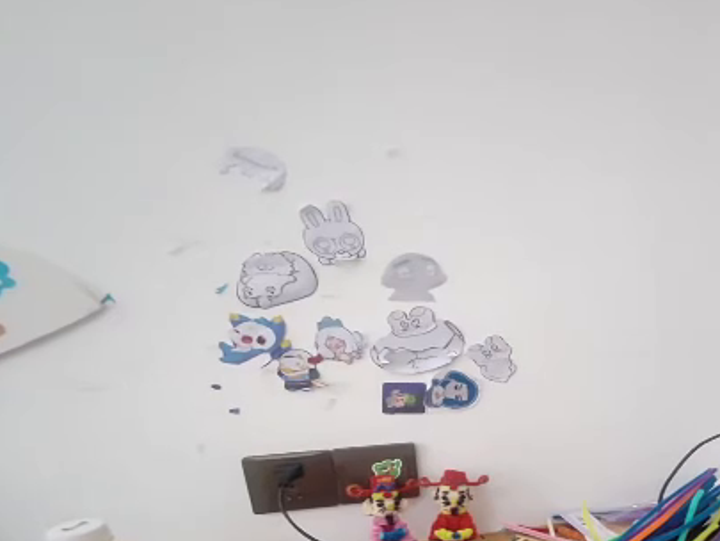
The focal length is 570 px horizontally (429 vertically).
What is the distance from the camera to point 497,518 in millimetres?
594

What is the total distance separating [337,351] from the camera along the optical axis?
59.0 cm

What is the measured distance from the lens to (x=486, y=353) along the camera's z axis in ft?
1.901

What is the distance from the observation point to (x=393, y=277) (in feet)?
1.928

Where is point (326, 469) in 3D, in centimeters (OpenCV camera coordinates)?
(-4.4, 27.1, 58.6)

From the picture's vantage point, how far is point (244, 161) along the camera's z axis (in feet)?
1.940

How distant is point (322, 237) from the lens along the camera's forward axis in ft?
1.925

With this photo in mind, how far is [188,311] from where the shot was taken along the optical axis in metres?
0.598

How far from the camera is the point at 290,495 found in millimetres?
587

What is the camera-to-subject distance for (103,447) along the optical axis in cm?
60.5
